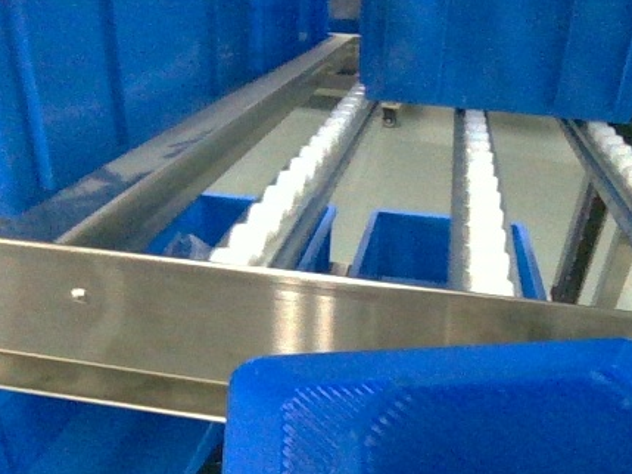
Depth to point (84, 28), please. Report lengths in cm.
It's roughly 41.5 centimetres from the lens.
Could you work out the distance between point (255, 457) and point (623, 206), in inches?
Somewhere around 20.8 inches.
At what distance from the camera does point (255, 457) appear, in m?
0.069 metres or so.
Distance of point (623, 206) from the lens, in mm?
It's about 514 millimetres away.
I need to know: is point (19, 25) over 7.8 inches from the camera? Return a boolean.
true
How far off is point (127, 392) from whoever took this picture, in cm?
Point (127, 392) sits about 32.6 centimetres away.
